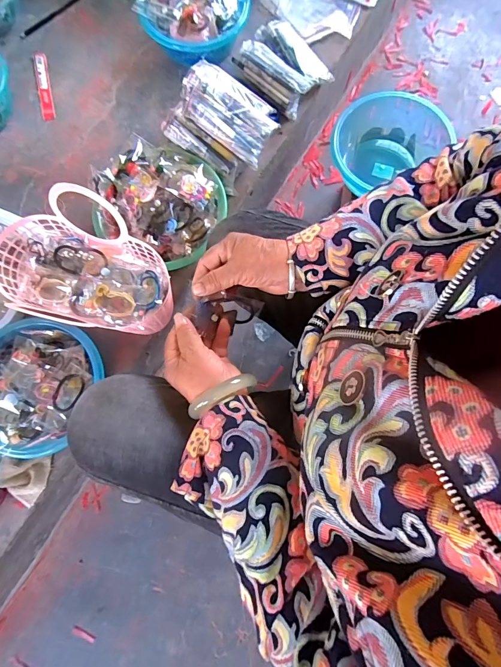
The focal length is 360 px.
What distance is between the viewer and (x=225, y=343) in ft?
1.34

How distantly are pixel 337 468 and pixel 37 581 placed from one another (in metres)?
0.85

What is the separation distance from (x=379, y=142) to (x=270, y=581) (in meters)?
0.80

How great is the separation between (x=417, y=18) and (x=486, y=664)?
1468mm

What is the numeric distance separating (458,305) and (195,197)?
0.57 m

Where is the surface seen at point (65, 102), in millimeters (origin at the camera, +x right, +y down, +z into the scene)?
(-404, -503, 786)

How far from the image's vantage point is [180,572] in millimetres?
769

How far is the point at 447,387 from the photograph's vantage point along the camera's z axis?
0.498 ft

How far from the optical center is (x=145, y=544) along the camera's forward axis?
2.552ft

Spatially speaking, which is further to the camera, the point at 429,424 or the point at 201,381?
the point at 201,381

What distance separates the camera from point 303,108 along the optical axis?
30.79 inches

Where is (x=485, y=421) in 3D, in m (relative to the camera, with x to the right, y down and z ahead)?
(0.085, 0.032, 0.130)

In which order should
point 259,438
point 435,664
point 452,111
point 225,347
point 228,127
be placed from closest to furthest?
point 435,664
point 259,438
point 225,347
point 228,127
point 452,111

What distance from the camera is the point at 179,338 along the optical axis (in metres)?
0.39

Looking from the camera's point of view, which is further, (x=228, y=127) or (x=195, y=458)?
(x=228, y=127)

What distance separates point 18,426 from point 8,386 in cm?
6.5

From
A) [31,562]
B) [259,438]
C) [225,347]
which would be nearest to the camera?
[259,438]

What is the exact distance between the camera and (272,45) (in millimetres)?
760

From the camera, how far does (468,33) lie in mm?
1062

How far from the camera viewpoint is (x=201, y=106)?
634 mm

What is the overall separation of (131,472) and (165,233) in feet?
1.45

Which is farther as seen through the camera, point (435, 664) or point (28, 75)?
point (28, 75)

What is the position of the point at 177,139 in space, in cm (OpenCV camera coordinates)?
(-13.9, -36.8, 68.2)
